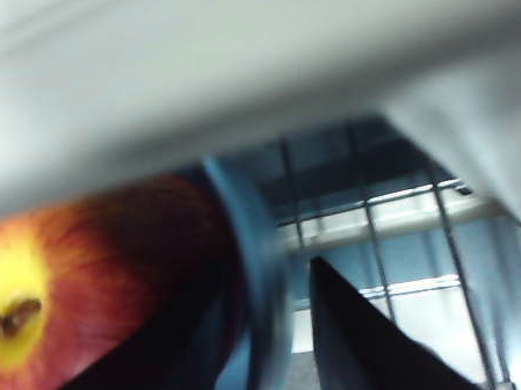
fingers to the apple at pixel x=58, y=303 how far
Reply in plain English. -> The apple at pixel x=58, y=303 is located 4.6 cm from the end effector's fingertips.
